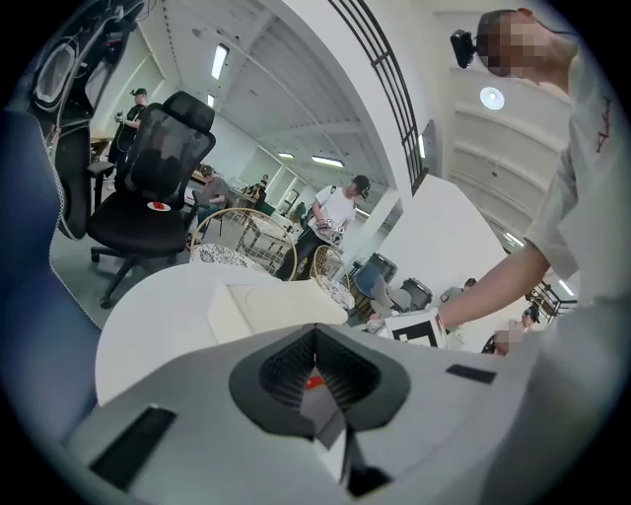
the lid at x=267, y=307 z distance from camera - 0.22 metres.
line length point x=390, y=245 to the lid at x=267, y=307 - 3.80 metres.
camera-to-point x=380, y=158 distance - 2.10 metres.
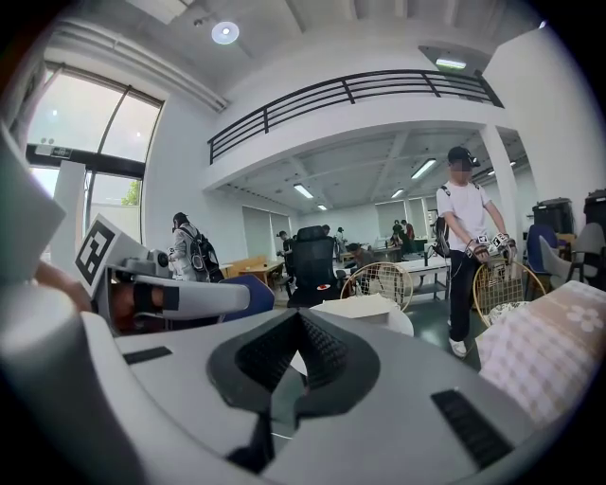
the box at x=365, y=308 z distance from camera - 0.47 metres.
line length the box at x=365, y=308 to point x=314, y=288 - 1.13 metres.
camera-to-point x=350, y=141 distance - 2.20 metres.
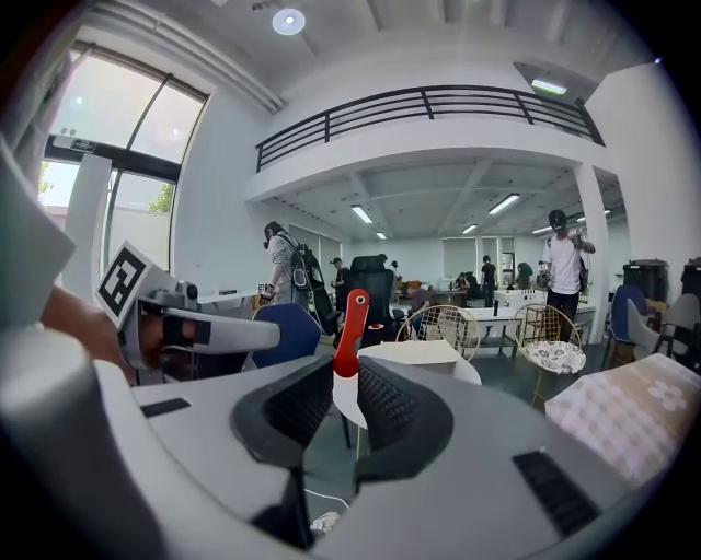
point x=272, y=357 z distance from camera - 0.86 metres.
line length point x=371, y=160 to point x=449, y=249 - 4.75 metres.
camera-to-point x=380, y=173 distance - 2.49 metres.
